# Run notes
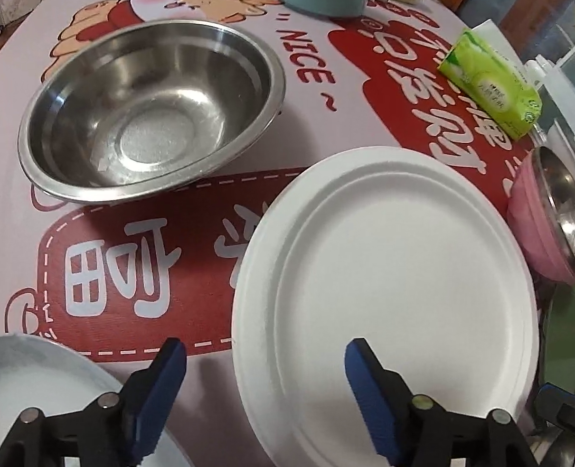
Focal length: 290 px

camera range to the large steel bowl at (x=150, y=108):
17.5 cm.
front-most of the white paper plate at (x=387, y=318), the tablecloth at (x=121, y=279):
The tablecloth.
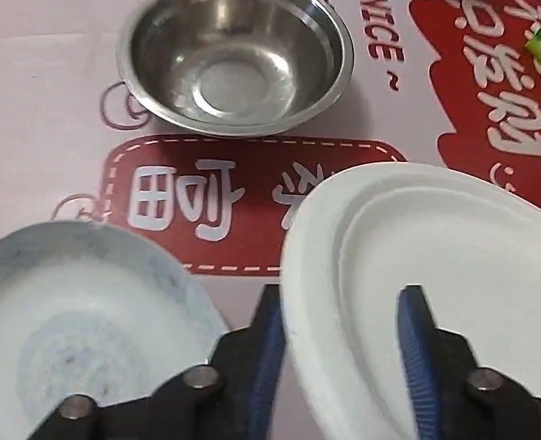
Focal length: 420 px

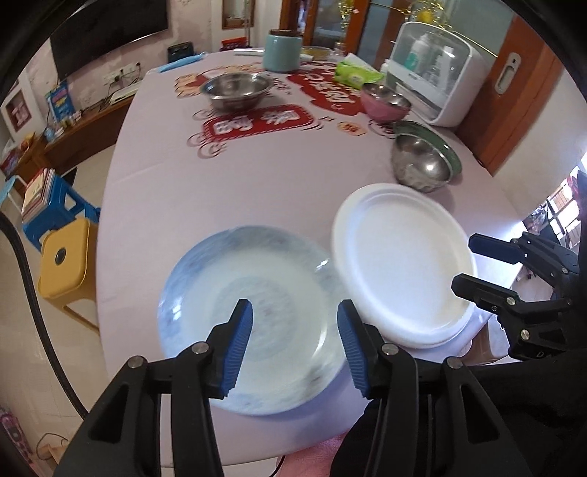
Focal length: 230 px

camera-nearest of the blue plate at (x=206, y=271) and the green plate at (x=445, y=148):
The blue plate.
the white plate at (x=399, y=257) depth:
26.3 cm.
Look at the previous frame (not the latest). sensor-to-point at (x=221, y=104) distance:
29.0 cm.
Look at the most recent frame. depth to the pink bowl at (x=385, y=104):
36.0 cm.
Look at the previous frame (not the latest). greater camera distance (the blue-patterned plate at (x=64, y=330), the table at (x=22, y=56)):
The table.
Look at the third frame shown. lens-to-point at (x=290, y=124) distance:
37.3 cm.
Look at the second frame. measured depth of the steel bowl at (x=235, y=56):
30.5 cm.
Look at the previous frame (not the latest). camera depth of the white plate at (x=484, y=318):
15.8 cm.
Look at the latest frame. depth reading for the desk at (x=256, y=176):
30.3 cm.
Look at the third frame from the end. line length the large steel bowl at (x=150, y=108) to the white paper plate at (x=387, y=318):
20.5 cm.
